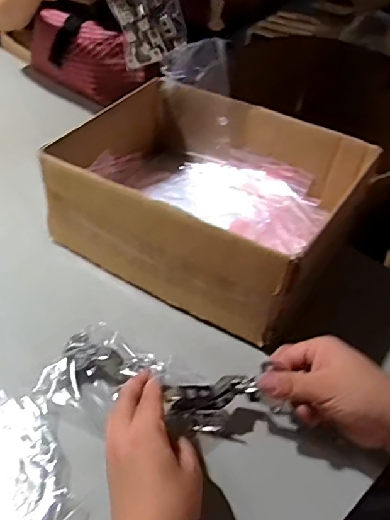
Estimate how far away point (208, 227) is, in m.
0.536
